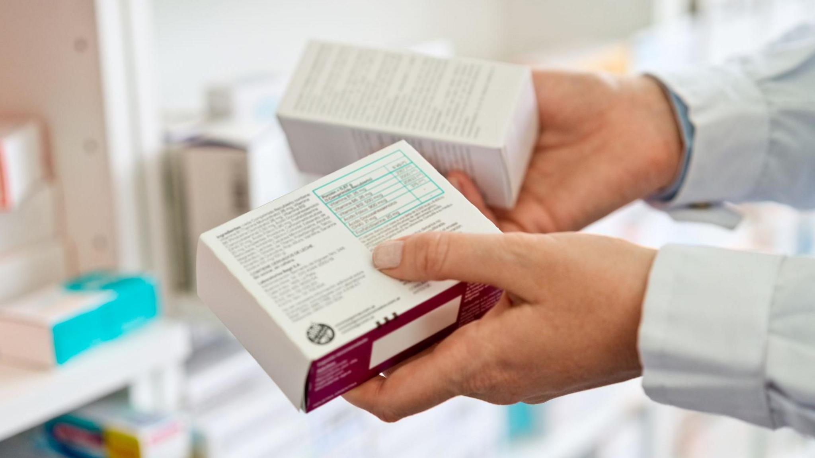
### Before I go further, how long is the blurred white packaging at (414, 113)? Use a full sentence.
The overall length of the blurred white packaging at (414, 113) works out to 0.145 metres.

### Give your best guess for how wide the box of medicine at (334, 275) is. Use a full sentence.
The box of medicine at (334, 275) is roughly 0.128 metres across.

### How wide should I open the fingers to get around the shirt cuff at (708, 330)? Use a full sentence.
The real-world width of the shirt cuff at (708, 330) is close to 0.077 metres.

### Camera-to-box of medicine at (334, 275) range? Use a full sentence.
The box of medicine at (334, 275) sits 0.550 metres from the camera.

### Which has the larger depth value, the blurred white packaging at (414, 113) or the shirt cuff at (708, 330)? Use a full sentence.
Of the blurred white packaging at (414, 113) and the shirt cuff at (708, 330), the camera is farther from the blurred white packaging.

